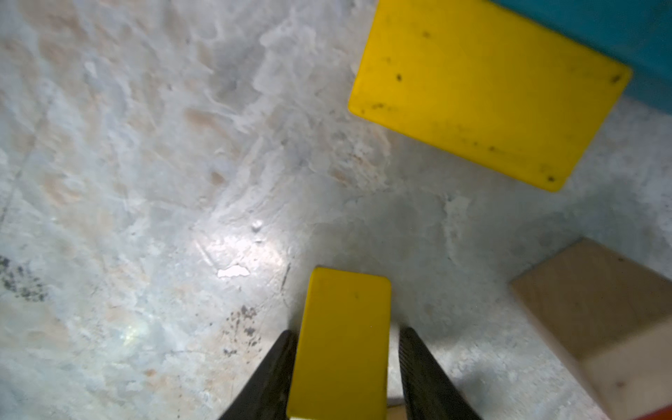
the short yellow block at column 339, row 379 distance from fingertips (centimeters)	2.1
